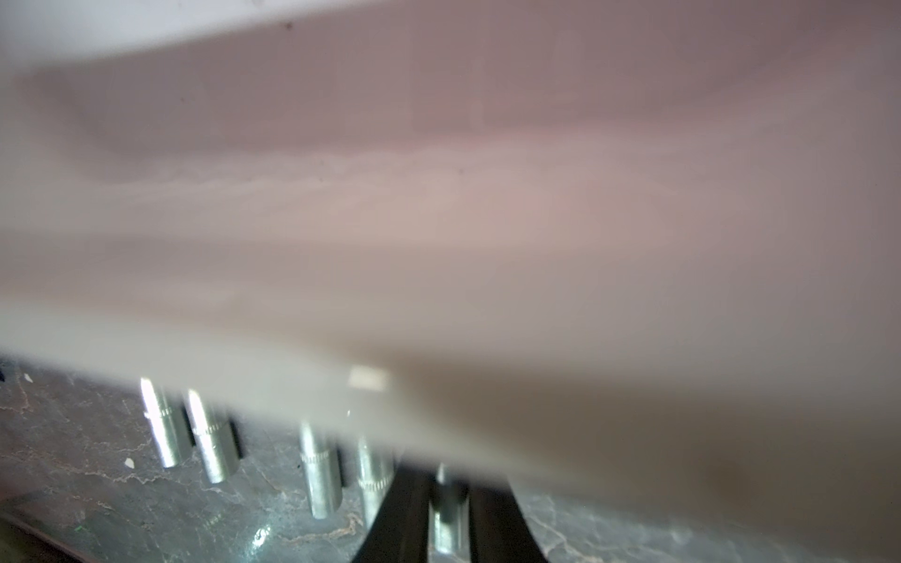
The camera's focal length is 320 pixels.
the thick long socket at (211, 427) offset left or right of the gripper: Left: 4 inches
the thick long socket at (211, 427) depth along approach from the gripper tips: 1 inch
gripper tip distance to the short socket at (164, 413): 5 inches
